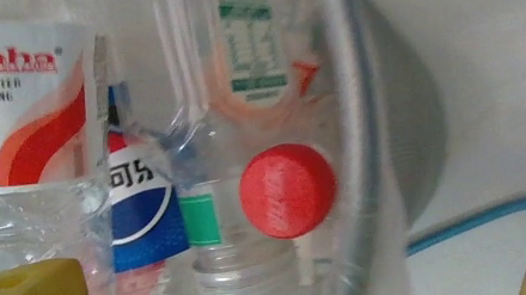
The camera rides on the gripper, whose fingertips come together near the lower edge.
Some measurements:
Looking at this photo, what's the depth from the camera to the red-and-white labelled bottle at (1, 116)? 5.1 in
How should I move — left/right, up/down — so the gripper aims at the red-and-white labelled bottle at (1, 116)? 3.3 in left, 0.6 in up
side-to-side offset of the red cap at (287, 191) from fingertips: 0.2 in left
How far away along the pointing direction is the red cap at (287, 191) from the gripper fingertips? 2.0 in
